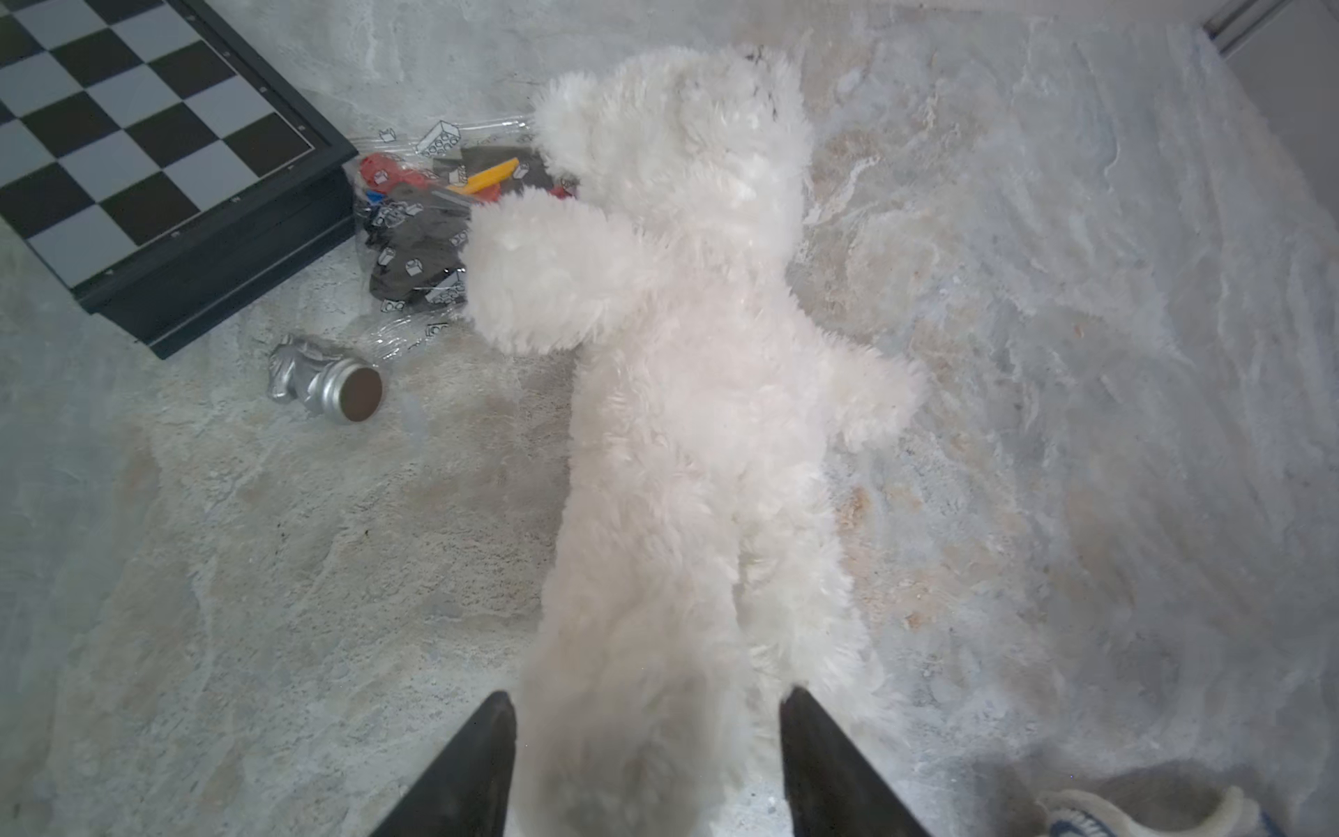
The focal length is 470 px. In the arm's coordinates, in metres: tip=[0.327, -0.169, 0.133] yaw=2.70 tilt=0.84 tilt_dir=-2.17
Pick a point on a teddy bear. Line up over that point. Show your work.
Teddy bear: at (699, 612)
Where the gripper would land: (633, 707)
Error right in the picture ≈ 0.020 m
Error up in the picture ≈ 0.019 m
Picture right, in the arm's axes = (cos(yaw), sin(yaw)) = (cos(2.70), sin(2.70)) = (-0.904, 0.427)
Picture up, in the arm's axes = (-sin(yaw), cos(yaw)) = (-0.427, -0.904)
Move = error right × picture right + error up × picture up = 0.020 × (-0.904, 0.427) + 0.019 × (-0.427, -0.904) = (-0.026, -0.009) m
New position = tip + move = (0.327, -0.169) + (-0.026, -0.009) = (0.301, -0.178) m
Distance to move = √((-0.026)² + (-0.009)²) = 0.028 m
Already lined up (within 0.02 m)? 0.028 ≥ 0.02, so no
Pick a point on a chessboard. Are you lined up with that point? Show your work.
Chessboard: at (164, 152)
Where the gripper would land: (633, 707)
Error right in the picture ≈ -0.202 m
Error up in the picture ≈ 0.207 m
Picture right, in the arm's axes = (cos(yaw), sin(yaw)) = (cos(2.70), sin(2.70)) = (-0.904, 0.427)
Picture up, in the arm's axes = (-sin(yaw), cos(yaw)) = (-0.427, -0.904)
Move = error right × picture right + error up × picture up = -0.202 × (-0.904, 0.427) + 0.207 × (-0.427, -0.904) = (0.094, -0.273) m
New position = tip + move = (0.327, -0.169) + (0.094, -0.273) = (0.421, -0.442) m
Distance to move = √(0.094² + (-0.273)²) = 0.289 m
Lined up (within 0.02 m)? 0.289 ≥ 0.02, so no
